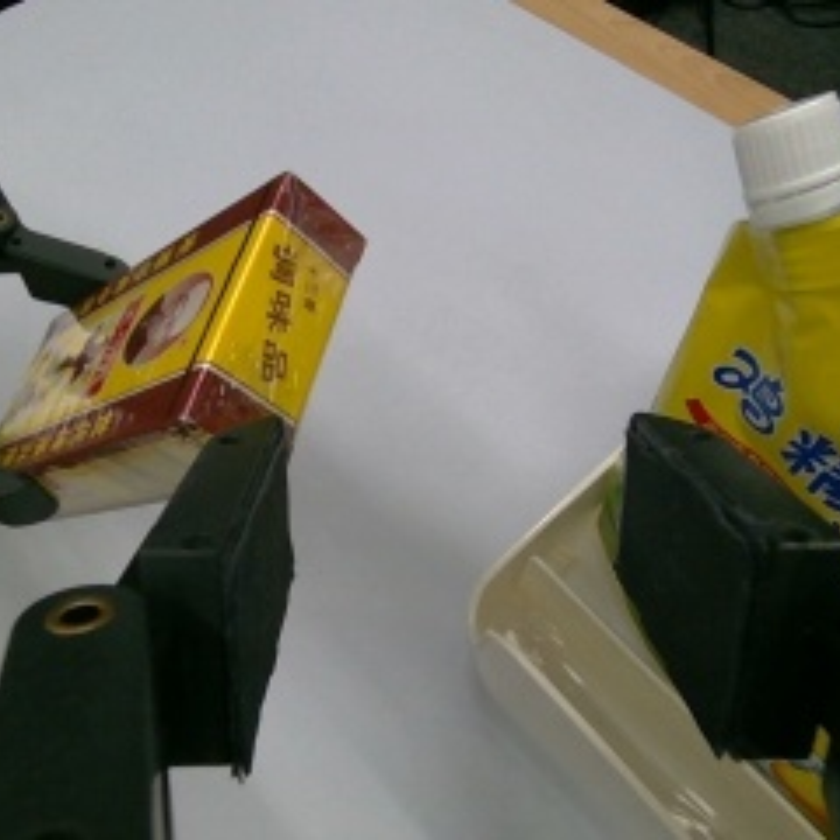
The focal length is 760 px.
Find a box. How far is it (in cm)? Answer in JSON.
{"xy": [183, 355], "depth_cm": 14.5}
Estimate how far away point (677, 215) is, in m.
0.428
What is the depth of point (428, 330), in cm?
39.1
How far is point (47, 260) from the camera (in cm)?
21.3
